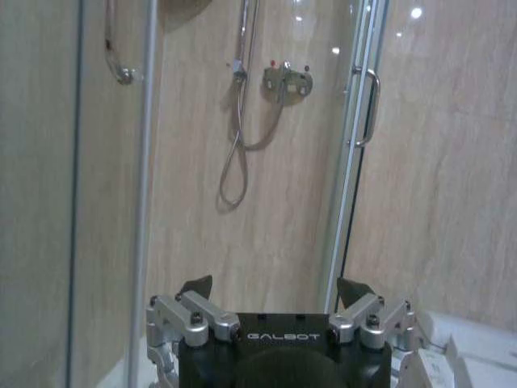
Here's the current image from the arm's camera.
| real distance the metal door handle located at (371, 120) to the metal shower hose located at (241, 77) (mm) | 601 |
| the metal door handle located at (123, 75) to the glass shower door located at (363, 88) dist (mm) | 581 |
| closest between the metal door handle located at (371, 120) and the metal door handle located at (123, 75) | metal door handle located at (123, 75) |
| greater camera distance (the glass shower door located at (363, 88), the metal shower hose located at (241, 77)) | metal shower hose |
